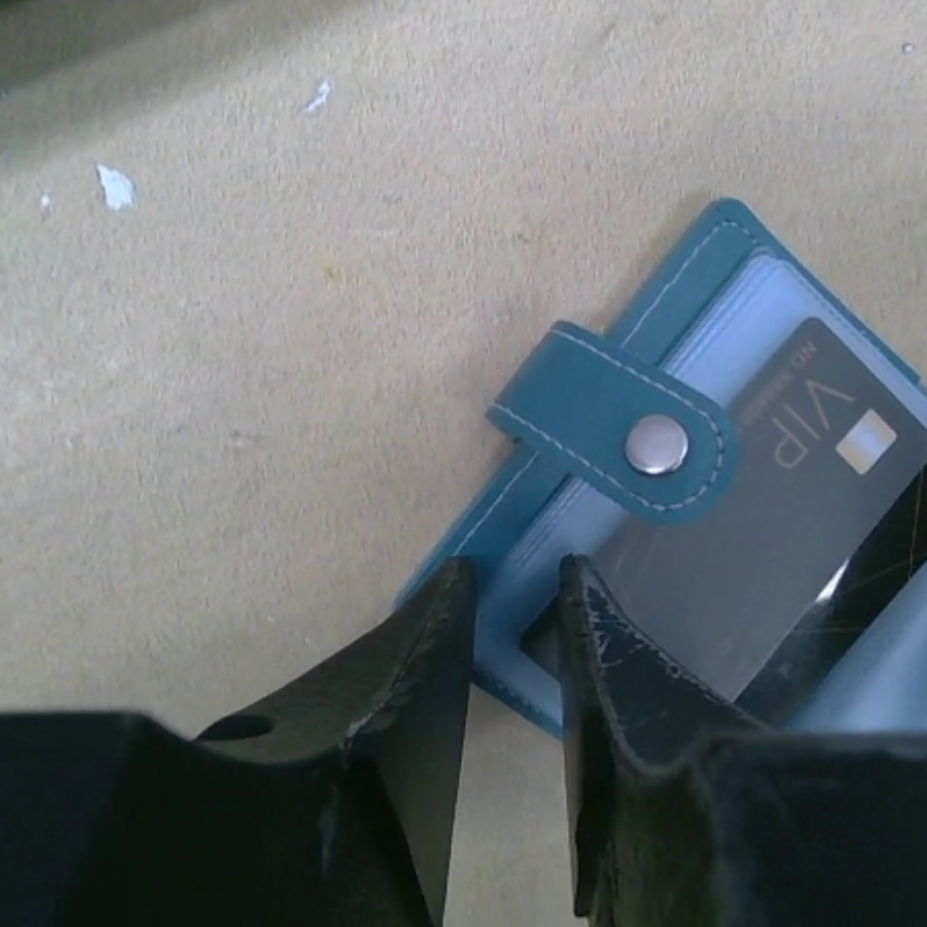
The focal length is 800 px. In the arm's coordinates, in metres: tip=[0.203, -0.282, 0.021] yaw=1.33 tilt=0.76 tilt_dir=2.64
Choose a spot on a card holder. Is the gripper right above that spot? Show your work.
Card holder: pixel (777, 499)
Spot straight below the gripper: (514, 572)
Offset right in the picture ≈ 0.050 m
Offset up in the picture ≈ 0.012 m
Picture right, in the arm's axes = (cos(yaw), sin(yaw)) = (cos(1.33), sin(1.33)) = (0.238, 0.971)
Picture up, in the arm's axes = (-sin(yaw), cos(yaw)) = (-0.971, 0.238)
Move = offset right × picture right + offset up × picture up = 0.050 × (0.238, 0.971) + 0.012 × (-0.971, 0.238) = (0.000, 0.051) m
Goal = tip + move = (0.203, -0.282) + (0.000, 0.051) = (0.203, -0.231) m
Distance to move = √(0.000² + 0.051²) = 0.051 m
Lined up (within 0.02 m)? 0.051 ≥ 0.02, so no
